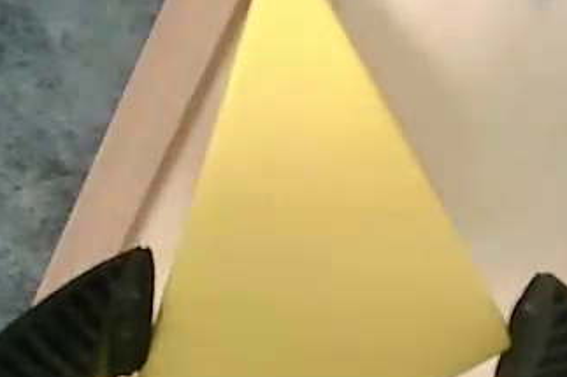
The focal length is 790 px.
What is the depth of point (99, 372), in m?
0.100
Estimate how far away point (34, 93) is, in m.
0.133
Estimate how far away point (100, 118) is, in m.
0.135
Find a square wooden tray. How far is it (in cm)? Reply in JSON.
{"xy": [185, 27], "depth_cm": 12.2}
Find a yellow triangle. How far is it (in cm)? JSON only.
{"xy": [309, 188], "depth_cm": 11.0}
